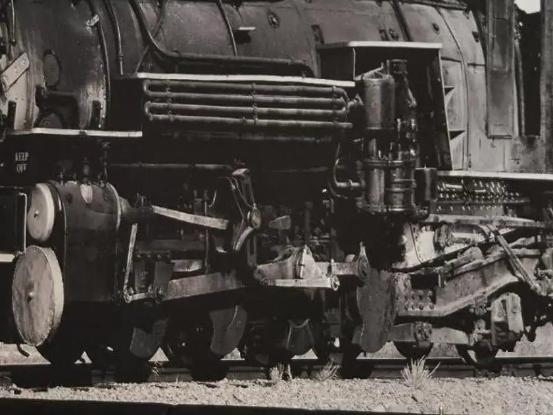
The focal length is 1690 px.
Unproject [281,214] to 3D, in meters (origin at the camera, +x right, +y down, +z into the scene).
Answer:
(0.02, 0.02, 6.51)

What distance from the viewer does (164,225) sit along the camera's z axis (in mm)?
6709

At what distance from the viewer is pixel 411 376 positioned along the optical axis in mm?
6205

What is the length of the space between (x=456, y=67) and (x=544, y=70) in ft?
1.12

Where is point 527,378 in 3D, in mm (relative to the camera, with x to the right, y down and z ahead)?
(883, 600, 5972)

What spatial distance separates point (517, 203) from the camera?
19.8 feet

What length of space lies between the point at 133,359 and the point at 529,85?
1962 millimetres

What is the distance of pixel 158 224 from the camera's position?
6721mm

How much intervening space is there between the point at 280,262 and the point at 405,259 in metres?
0.52

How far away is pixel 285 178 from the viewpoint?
651 centimetres

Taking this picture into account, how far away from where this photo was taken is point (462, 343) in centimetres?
611

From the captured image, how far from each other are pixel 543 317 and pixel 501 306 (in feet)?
0.55

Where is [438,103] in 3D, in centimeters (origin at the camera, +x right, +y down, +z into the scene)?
(60, -38, 620)

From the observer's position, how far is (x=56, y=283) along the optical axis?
6902mm

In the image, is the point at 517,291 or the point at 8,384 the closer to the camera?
the point at 517,291

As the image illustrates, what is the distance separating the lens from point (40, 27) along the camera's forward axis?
22.6 feet

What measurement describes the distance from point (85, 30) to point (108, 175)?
1.94 feet

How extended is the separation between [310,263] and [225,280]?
365 mm

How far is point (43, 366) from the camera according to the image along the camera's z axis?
275 inches
